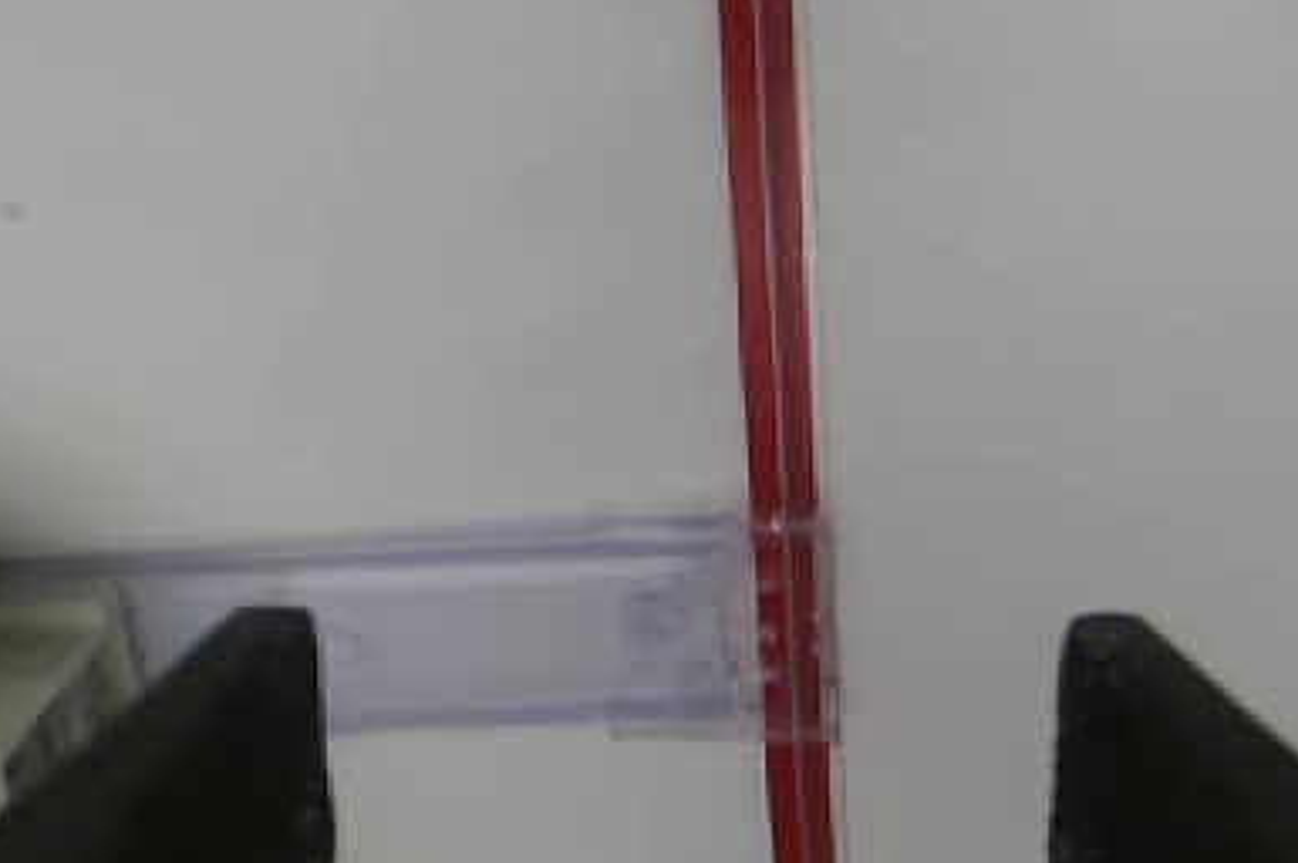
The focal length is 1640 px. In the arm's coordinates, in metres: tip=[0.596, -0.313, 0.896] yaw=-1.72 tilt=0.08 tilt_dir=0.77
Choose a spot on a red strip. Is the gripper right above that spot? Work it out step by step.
Red strip: at (770, 375)
Spot straight below the gripper: (741, 232)
Offset right in the picture ~ 0.004 m
Offset up in the picture ~ -0.023 m
Picture right, in the arm's axes = (cos(yaw), sin(yaw)) = (cos(-1.72), sin(-1.72)) = (-0.149, -0.989)
Picture up, in the arm's axes = (-sin(yaw), cos(yaw)) = (0.989, -0.149)
Move = offset right * picture right + offset up * picture up = 0.004 * (-0.149, -0.989) + (-0.023) * (0.989, -0.149) = (-0.023, -0.001) m
Goal = tip + move = (0.596, -0.313) + (-0.023, -0.001) = (0.573, -0.314) m
Distance to move = sqrt((-0.023)**2 + (-0.001)**2) = 0.023 m
Lined up (within 0.02 m)? 0.023 >= 0.02, so no
